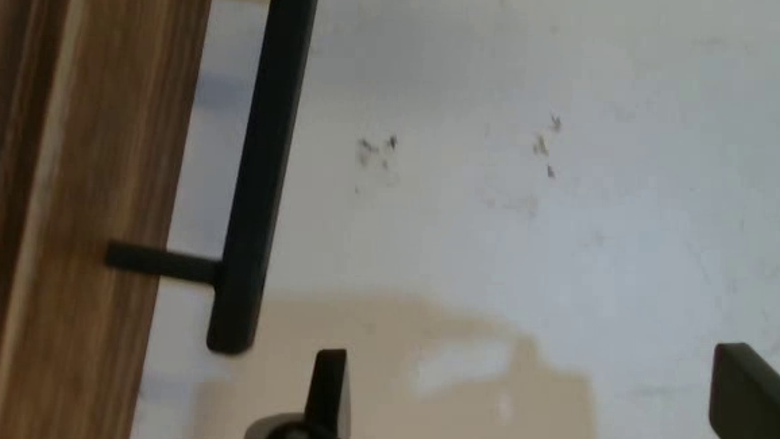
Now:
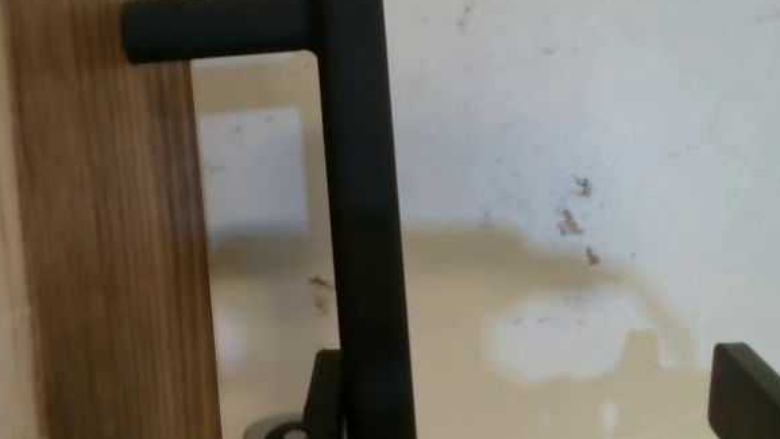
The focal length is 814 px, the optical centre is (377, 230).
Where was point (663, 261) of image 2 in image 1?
[597, 186]
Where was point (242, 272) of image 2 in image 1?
[315, 125]
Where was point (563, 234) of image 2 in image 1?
[535, 152]
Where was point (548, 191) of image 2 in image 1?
[533, 121]
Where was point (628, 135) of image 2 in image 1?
[594, 98]
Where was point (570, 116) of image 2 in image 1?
[559, 76]
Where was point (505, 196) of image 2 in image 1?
[504, 118]
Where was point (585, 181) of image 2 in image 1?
[557, 119]
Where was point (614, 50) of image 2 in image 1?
[599, 40]
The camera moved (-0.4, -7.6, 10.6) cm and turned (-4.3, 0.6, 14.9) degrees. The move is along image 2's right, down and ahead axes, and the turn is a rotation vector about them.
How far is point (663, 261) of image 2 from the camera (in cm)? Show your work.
In image 1: (597, 186)
Lens distortion: small
With the camera's turn undone = (597, 186) rotated by (4.3, -0.6, -14.9) degrees = (563, 71)
Shift in y = 71 - 261 = -190 px
Pixels from centre = 71 - 230 = -159 px
Depth = (focal length × move down - pixels from centre × move ahead) / shift = (814 × (-7.6) - (-159) × 10.6) / (-190) = (-6186.4 - (-1685.4)) / (-190) = -4501 / (-190) = 23.7 cm
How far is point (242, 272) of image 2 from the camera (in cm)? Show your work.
In image 1: (315, 125)
Lens distortion: small
With the camera's turn undone = (315, 125) rotated by (4.3, -0.6, -14.9) degrees = (273, 84)
Shift in y = 84 - 272 = -188 px
Pixels from centre = 84 - 230 = -146 px
Depth = (focal length × move down - pixels from centre × move ahead) / shift = (814 × (-7.6) - (-146) × 10.6) / (-188) = (-6186.4 - (-1547.6)) / (-188) = -4638.8 / (-188) = 24.7 cm
